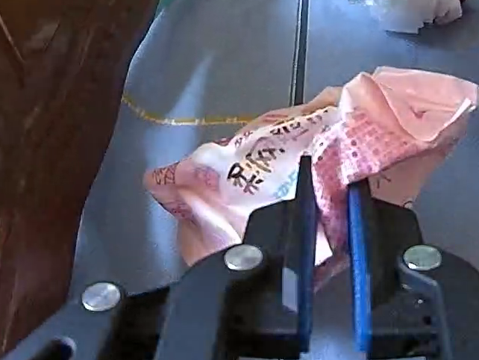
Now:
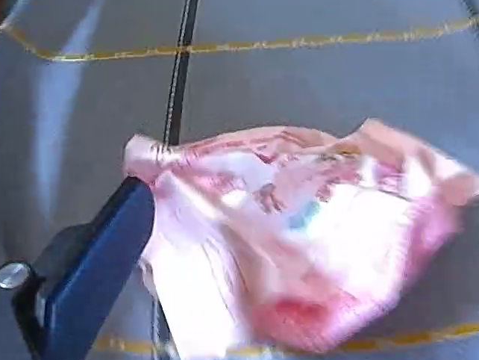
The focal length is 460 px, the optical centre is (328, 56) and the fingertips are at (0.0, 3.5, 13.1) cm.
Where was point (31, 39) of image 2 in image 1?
[141, 103]
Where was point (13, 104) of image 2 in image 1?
[130, 172]
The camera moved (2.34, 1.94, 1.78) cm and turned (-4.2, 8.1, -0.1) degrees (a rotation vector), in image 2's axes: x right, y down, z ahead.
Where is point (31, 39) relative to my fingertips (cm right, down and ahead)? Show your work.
Match in image 1: (141, 103)
Lens distortion: too large to triangulate
Depth ≈ 23.3 cm
Right of the camera ≈ -17.7 cm
Down from the camera ≈ -1.0 cm
Offset = (right, down, depth) - fingertips = (-17.7, -1.0, 23.3) - (0.0, 3.5, 13.1) = (-17.7, -4.5, 10.2) cm
Between the fingers? no
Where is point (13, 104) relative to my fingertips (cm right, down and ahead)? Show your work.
Match in image 1: (130, 172)
Lens distortion: too large to triangulate
Depth ≈ 20.7 cm
Right of the camera ≈ -17.1 cm
Down from the camera ≈ 2.6 cm
Offset = (right, down, depth) - fingertips = (-17.1, 2.6, 20.7) - (0.0, 3.5, 13.1) = (-17.1, -0.9, 7.6) cm
Between the fingers? no
